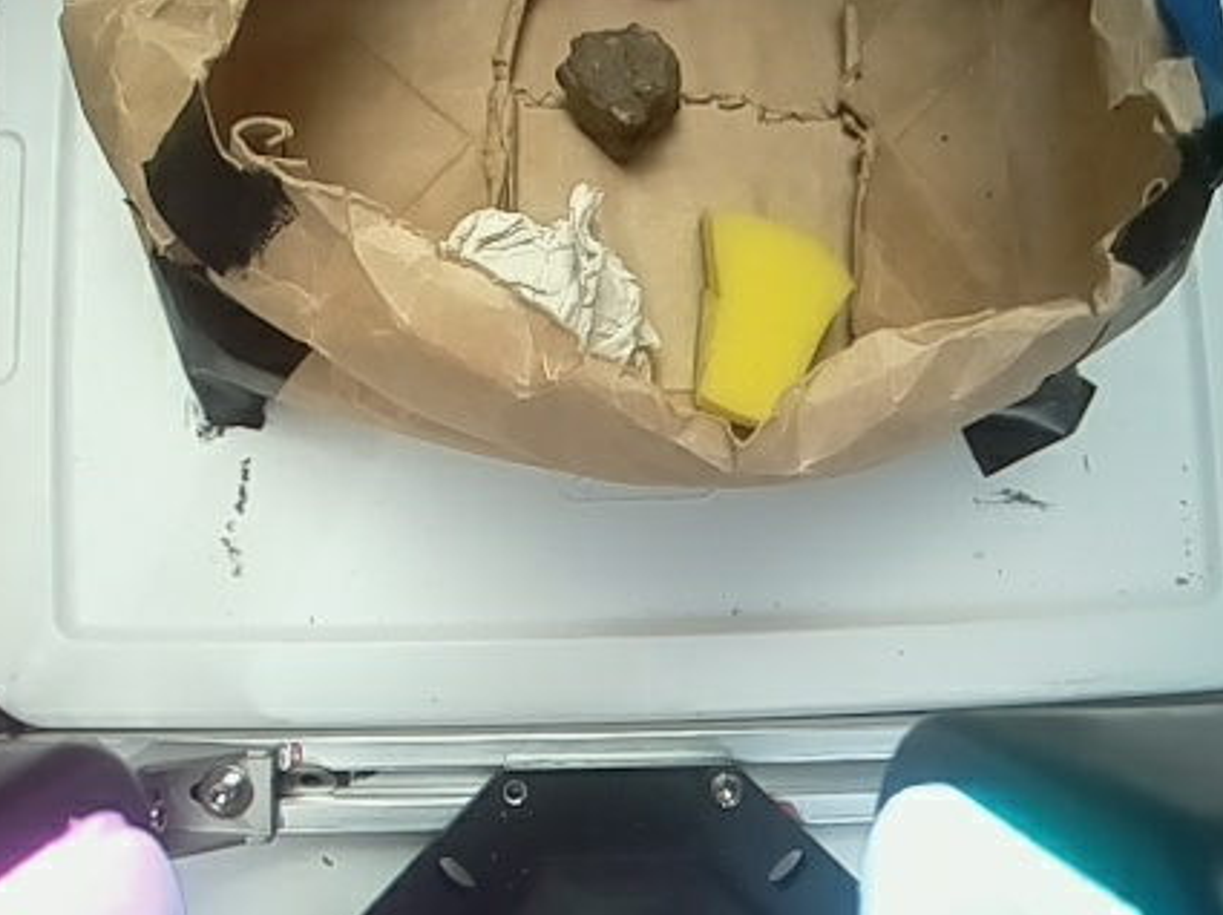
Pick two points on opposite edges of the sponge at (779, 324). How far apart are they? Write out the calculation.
Physical size ~ 3.5 cm
Edge pixels: (701, 320), (833, 327)
Size in the image = sqrt((833 - 701)**2 + (327 - 320)**2) = 132 px
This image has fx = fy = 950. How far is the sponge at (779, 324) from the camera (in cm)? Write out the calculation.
Depth = focal length * physical size / size in the image = 950 * 3.5 / 132 = 25.2 cm
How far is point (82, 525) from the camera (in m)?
0.29
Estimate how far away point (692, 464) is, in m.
0.17
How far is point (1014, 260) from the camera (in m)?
0.29
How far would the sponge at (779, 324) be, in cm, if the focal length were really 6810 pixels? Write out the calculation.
Depth = focal length * physical size / size in the image = 6810 * 3.5 / 132 = 180.6 cm
